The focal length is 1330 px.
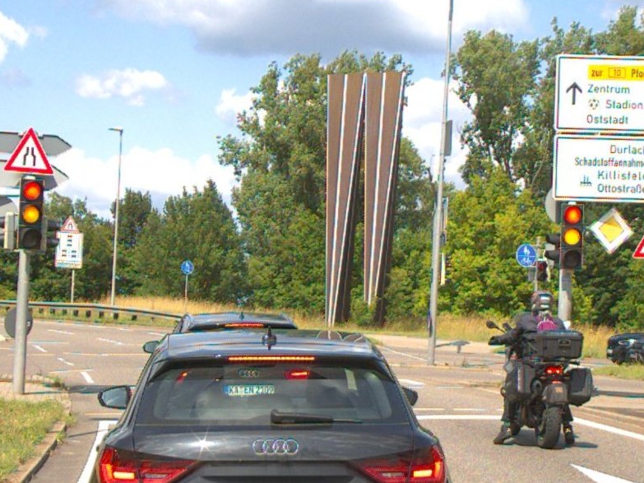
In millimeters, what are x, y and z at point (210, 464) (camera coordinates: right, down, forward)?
(-478, 913, 5660)

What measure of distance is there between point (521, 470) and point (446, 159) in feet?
76.1

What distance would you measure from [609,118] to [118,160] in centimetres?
3907

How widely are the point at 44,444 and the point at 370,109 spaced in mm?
51689

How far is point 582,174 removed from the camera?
23.8 meters

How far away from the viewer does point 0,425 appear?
49.4 feet

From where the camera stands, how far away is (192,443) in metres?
5.61

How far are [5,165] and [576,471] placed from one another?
39.9 feet

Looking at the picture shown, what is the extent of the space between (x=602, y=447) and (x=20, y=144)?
36.8 feet

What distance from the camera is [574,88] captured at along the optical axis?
23971 mm

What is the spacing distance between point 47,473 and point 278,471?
7.14 meters

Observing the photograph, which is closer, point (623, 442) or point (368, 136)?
point (623, 442)

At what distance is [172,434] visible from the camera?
572 centimetres

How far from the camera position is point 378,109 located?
64786mm

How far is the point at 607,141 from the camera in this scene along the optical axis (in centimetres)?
2382

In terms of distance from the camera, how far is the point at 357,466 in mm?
5688

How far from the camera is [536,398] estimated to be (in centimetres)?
1515

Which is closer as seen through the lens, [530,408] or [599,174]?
[530,408]

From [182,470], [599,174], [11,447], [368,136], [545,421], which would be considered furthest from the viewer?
[368,136]

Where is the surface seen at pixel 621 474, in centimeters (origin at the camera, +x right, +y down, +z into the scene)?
(283, 209, 1255)

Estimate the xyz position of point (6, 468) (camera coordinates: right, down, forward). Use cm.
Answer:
(-276, 190, 1150)

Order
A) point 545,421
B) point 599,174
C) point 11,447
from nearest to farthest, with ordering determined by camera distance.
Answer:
point 11,447
point 545,421
point 599,174
